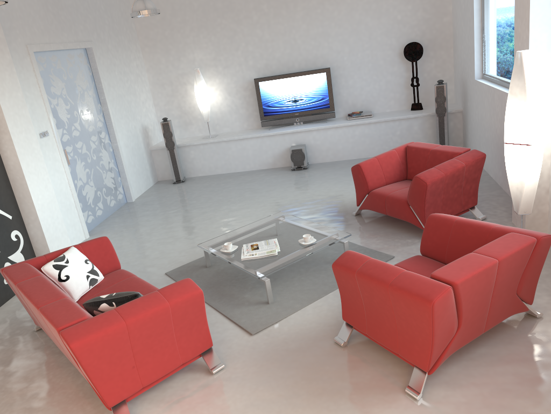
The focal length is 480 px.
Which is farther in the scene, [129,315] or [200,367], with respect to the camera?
[200,367]

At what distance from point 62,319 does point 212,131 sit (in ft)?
21.6

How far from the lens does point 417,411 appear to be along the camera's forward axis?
2.80 metres

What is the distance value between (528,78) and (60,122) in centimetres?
555

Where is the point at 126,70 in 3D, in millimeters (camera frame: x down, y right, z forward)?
(-2338, -2560, 8212)

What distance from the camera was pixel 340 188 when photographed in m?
6.92

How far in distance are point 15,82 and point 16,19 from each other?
0.96 meters

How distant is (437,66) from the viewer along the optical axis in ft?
26.9

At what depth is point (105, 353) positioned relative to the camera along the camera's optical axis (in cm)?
291

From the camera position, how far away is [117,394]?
9.95 ft

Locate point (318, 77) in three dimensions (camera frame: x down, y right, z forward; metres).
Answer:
(-2.26, 0.76, 8.32)

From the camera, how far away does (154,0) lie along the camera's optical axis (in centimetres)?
851

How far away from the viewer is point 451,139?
802 centimetres

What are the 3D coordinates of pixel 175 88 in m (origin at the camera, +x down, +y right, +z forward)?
(-2.23, -1.89, 9.01)

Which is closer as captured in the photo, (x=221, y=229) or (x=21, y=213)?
(x=21, y=213)

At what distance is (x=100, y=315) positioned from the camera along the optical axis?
2.97 meters

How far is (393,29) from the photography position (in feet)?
26.6

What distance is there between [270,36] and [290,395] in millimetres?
6819

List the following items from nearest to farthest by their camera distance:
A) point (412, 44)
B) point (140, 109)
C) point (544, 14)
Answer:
point (544, 14) → point (412, 44) → point (140, 109)

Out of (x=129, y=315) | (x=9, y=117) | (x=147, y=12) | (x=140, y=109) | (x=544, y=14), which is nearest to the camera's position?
(x=129, y=315)

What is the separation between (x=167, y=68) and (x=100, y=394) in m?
7.07

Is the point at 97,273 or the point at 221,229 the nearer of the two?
the point at 97,273

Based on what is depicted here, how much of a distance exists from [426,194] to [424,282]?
2.15 meters
